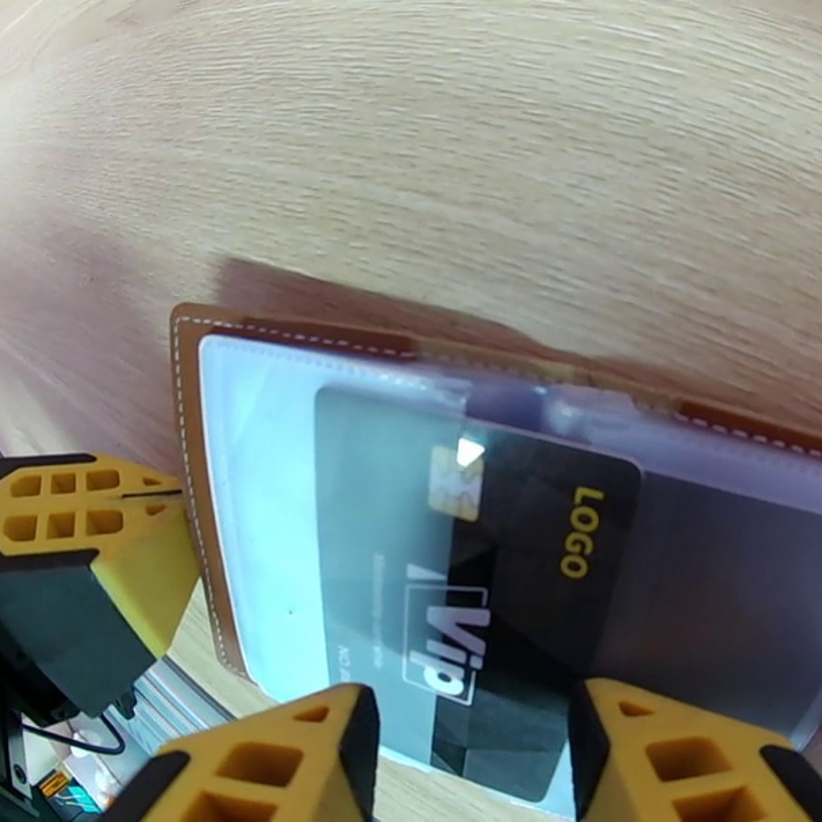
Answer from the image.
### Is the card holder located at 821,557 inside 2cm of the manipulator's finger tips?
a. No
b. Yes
a. No

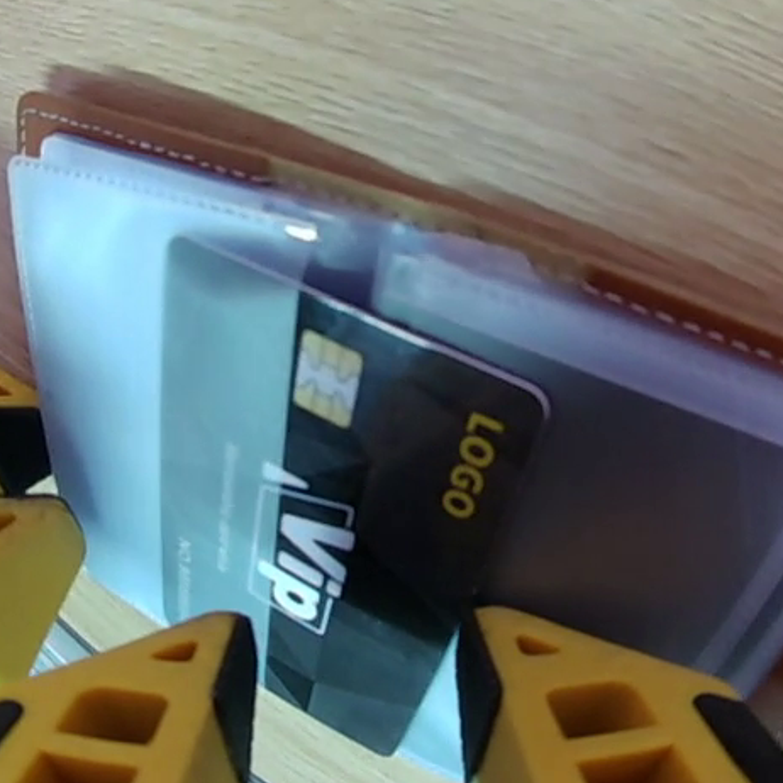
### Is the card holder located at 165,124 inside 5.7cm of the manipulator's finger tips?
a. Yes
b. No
b. No

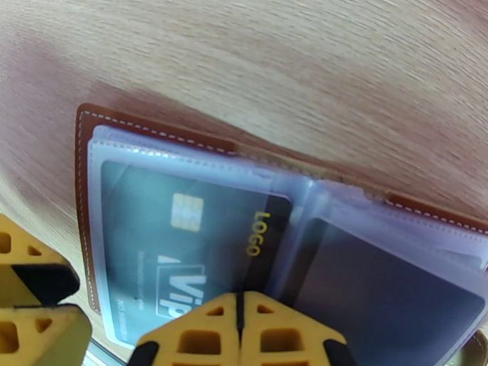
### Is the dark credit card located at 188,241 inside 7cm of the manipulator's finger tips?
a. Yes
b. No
a. Yes

